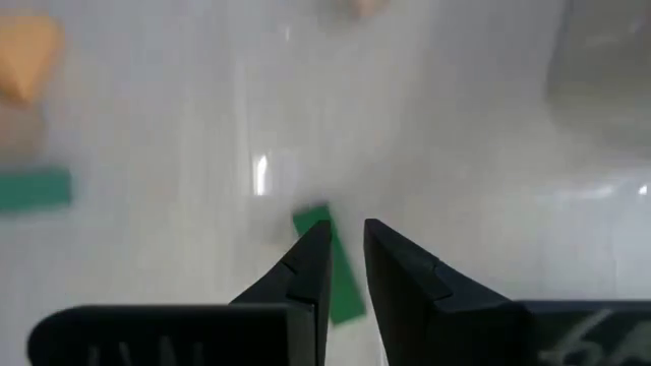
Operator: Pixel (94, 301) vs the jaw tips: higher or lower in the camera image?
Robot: lower
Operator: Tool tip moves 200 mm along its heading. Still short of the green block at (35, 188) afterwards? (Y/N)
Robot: N
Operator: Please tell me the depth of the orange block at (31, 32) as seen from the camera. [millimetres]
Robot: 214 mm
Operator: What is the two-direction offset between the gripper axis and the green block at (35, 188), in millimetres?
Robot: 192 mm left, 21 mm down
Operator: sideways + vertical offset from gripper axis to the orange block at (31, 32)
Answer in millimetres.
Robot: 200 mm left, 71 mm up
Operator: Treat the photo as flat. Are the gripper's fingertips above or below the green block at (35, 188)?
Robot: below
